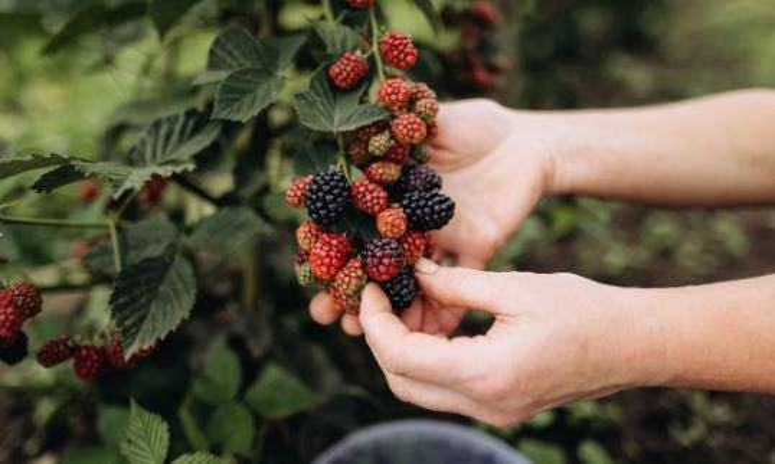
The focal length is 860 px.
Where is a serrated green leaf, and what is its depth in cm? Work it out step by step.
Position in the image: (151, 300)
Opposite edges: (124, 345), (185, 258)
Apparent size = sqrt((185 - 124)^2 + (345 - 258)^2) = 106 px
Real size: about 5.4 cm
Depth = focal length * real size / apparent size = 860 * 5.4 / 106 = 43.8 cm
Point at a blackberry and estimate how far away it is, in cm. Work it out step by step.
Position in the image: (327, 198)
Opposite edges: (320, 224), (336, 170)
Apparent size = sqrt((336 - 320)^2 + (224 - 170)^2) = 56 px
Real size: about 2.5 cm
Depth = focal length * real size / apparent size = 860 * 2.5 / 56 = 38.4 cm
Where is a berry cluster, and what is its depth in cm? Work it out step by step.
Position in the image: (375, 188)
Opposite edges: (352, 311), (404, 35)
Apparent size = sqrt((404 - 352)^2 + (311 - 35)^2) = 281 px
Real size: about 13.3 cm
Depth = focal length * real size / apparent size = 860 * 13.3 / 281 = 40.7 cm
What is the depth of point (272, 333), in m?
0.564
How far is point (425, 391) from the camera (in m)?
0.400
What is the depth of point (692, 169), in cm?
58.7
